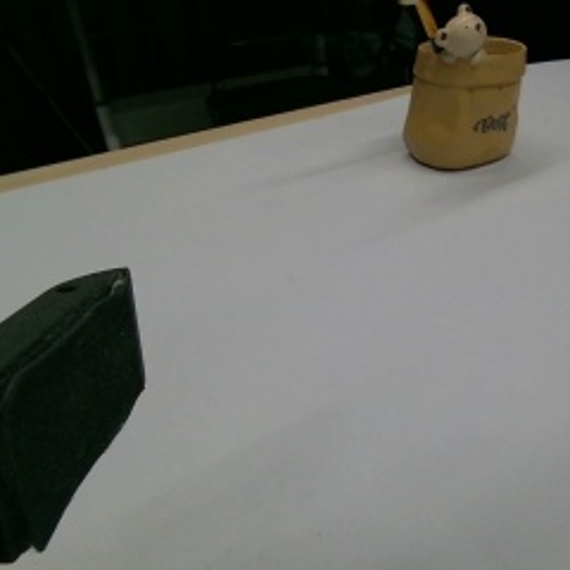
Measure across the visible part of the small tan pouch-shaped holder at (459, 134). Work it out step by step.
Physical size ≈ 7.6 cm
Edges: (411, 95), (517, 109)
Size in the image = sqrt((517 - 411)^2 + (109 - 95)^2) = 107 px
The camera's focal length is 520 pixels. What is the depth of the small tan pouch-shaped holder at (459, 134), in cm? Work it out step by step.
Depth = focal length * physical size / size in the image = 520 * 7.6 / 107 = 36.9 cm
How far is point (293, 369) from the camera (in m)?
0.210
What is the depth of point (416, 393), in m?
0.198
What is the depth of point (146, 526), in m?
0.155
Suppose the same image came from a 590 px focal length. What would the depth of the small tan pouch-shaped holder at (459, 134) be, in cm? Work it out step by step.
Depth = focal length * physical size / size in the image = 590 * 7.6 / 107 = 41.9 cm
